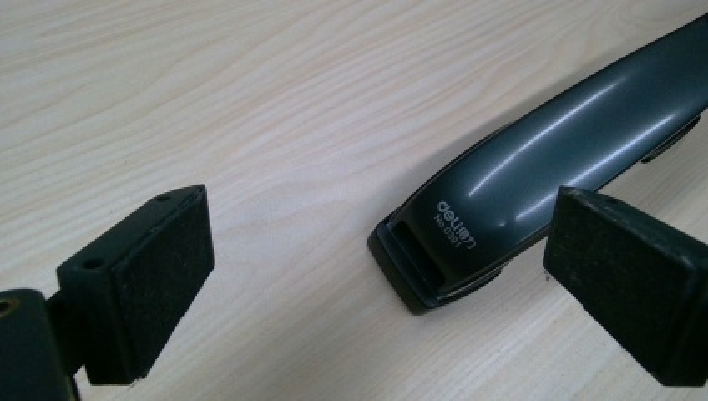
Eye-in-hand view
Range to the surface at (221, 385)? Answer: 0.147 m
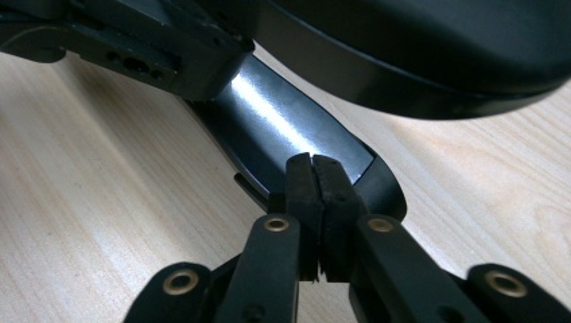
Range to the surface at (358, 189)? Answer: 0.117 m
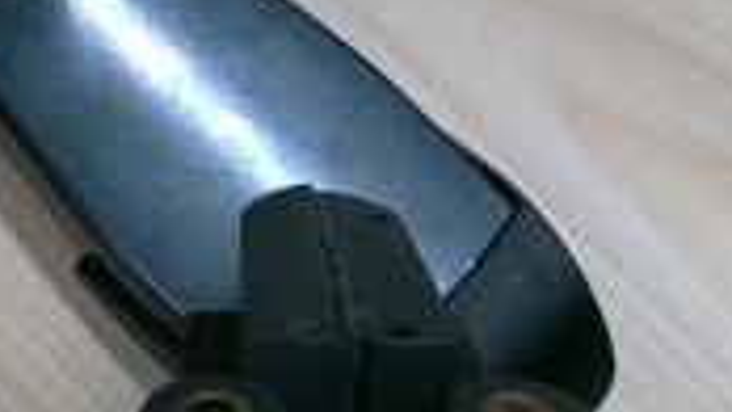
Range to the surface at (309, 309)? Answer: 0.079 m
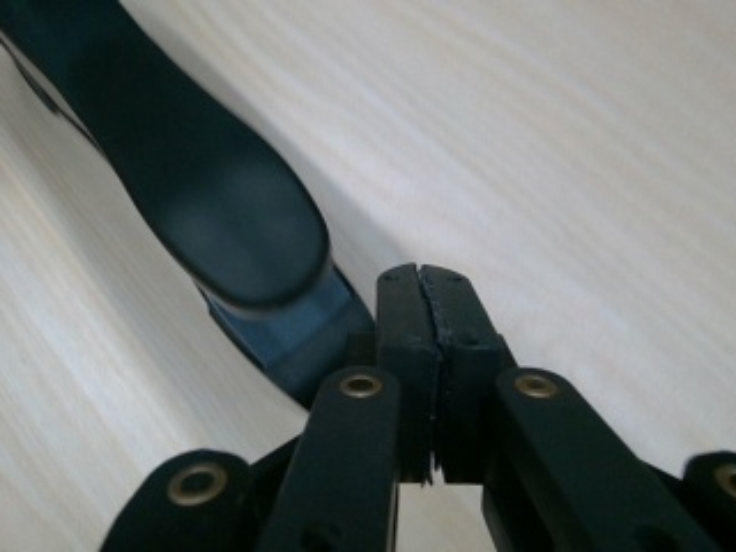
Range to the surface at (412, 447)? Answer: 0.084 m
